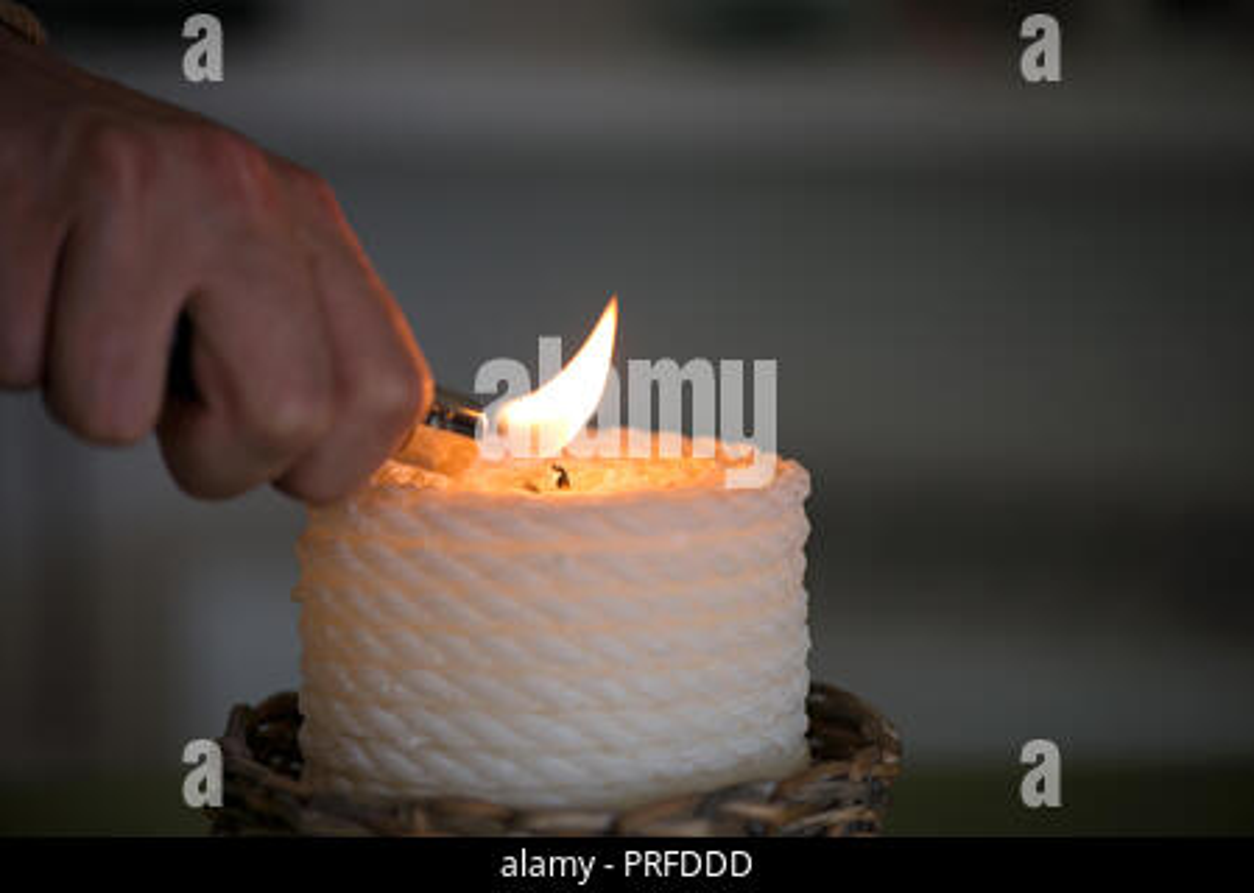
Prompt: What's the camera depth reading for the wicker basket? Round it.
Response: 41 centimeters

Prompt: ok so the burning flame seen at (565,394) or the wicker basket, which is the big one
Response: the wicker basket

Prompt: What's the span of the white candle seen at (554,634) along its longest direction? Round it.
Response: 10 centimeters

